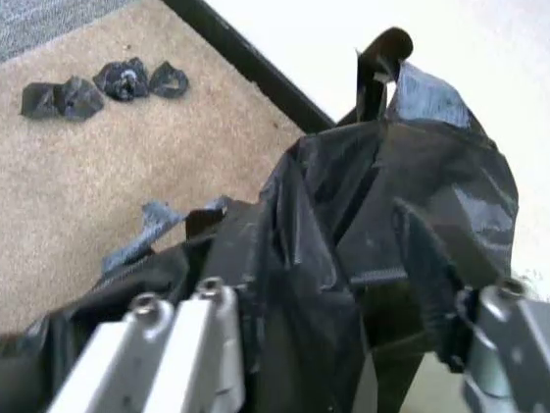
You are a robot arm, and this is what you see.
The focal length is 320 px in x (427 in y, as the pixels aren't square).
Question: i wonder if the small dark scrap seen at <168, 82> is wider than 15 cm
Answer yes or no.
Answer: No.

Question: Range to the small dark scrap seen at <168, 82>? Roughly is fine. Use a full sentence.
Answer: From where the picture was taken, the small dark scrap seen at <168, 82> is about 54 cm away.

